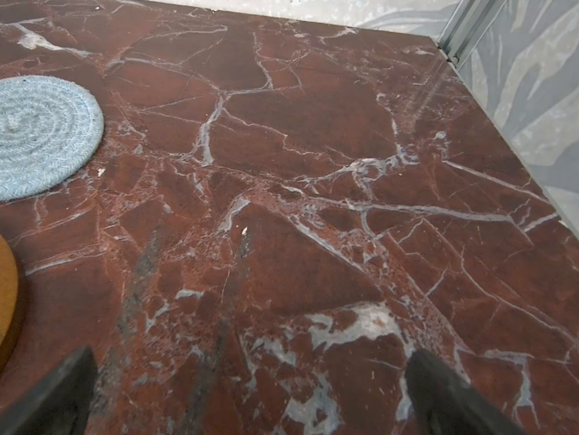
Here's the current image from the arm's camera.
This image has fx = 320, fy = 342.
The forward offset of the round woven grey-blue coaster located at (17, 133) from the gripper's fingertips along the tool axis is 0.143 metres.
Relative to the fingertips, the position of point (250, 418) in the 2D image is lower.
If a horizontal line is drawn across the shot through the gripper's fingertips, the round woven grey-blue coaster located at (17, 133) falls above it.
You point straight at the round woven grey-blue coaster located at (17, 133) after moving 0.151 metres left and 0.020 metres up.
